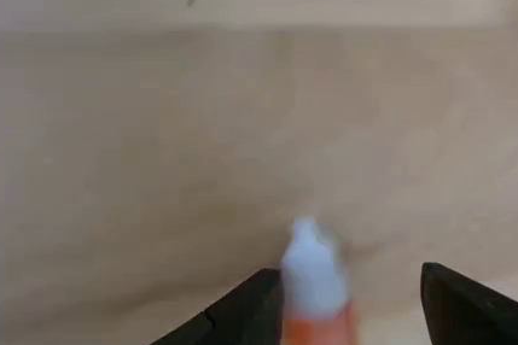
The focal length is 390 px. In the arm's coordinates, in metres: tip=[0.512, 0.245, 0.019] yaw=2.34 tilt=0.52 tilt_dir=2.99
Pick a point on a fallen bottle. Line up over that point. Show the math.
Fallen bottle: at (316, 308)
Going straight down, the gripper lands at: (336, 270)
Gap right in the image ≈ -0.006 m
Gap up in the image ≈ -0.011 m
Image right, in the arm's axes = (cos(yaw), sin(yaw)) = (cos(2.34), sin(2.34)) = (-0.696, 0.718)
Image up, in the arm's axes = (-sin(yaw), cos(yaw)) = (-0.718, -0.696)
Move = gap right × image right + gap up × image up = -0.006 × (-0.696, 0.718) + (-0.011) × (-0.718, -0.696) = (0.012, 0.003) m
New position = tip + move = (0.512, 0.245) + (0.012, 0.003) = (0.524, 0.248) m
Length of the move = √(0.012² + 0.003²) = 0.012 m
Lined up already (within 0.02 m)? 0.012 < 0.02, so yes
